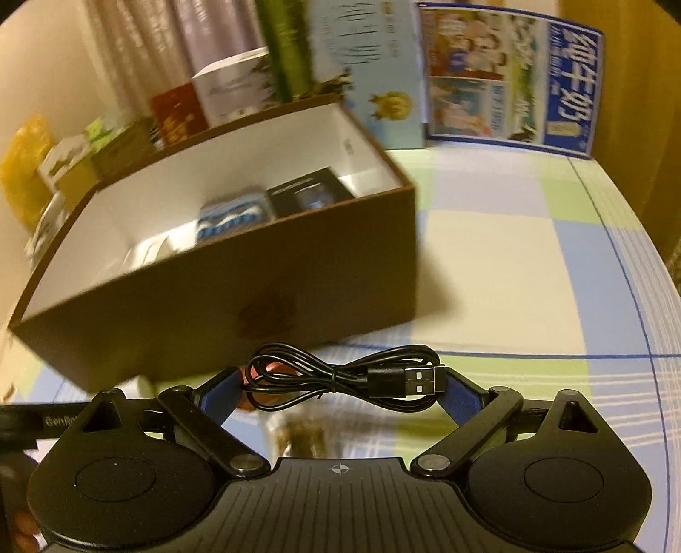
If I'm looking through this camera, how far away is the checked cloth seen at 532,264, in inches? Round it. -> 10 in
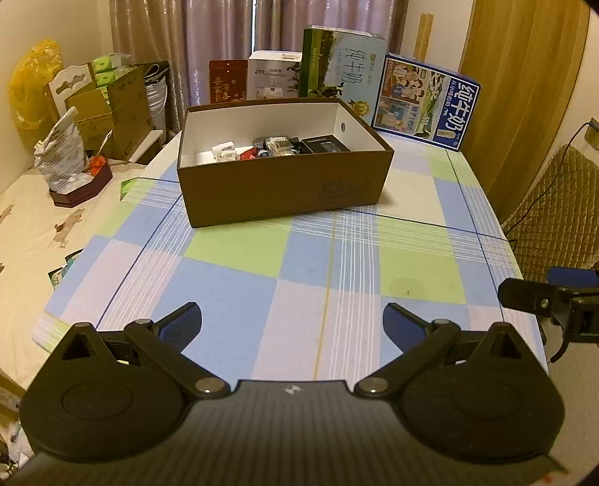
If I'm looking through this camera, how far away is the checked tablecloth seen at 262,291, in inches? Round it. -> 15 in
